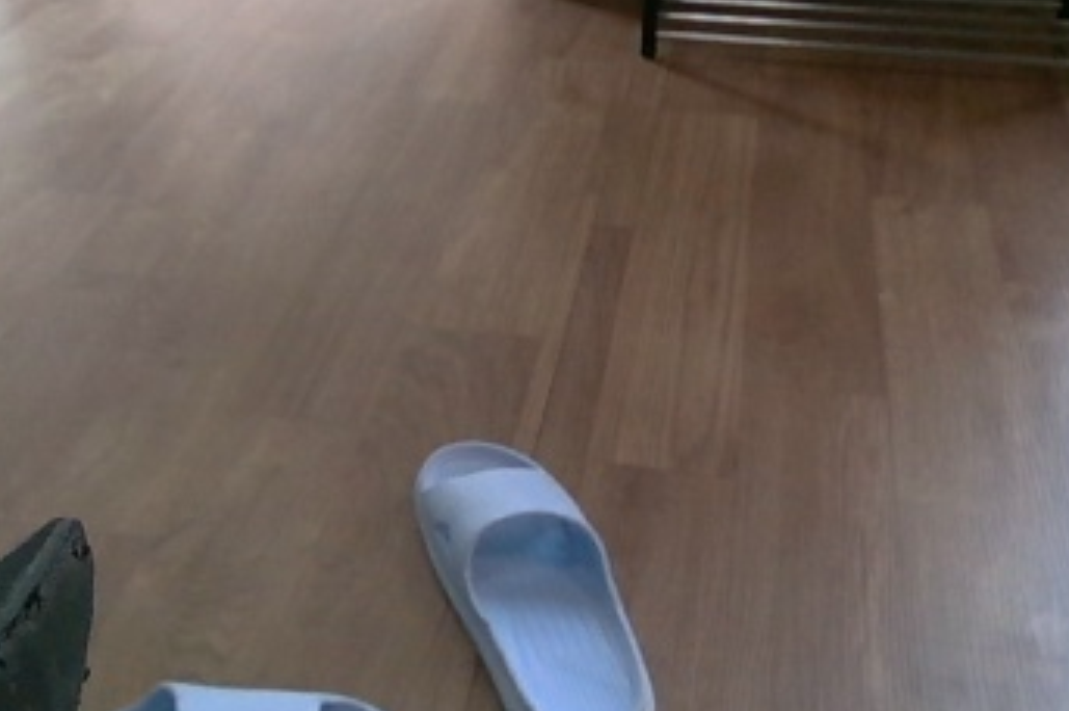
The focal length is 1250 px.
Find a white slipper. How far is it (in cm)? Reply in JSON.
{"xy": [522, 565], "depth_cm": 72.5}
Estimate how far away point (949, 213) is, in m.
1.143
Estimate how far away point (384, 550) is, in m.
0.786
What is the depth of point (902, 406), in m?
0.901
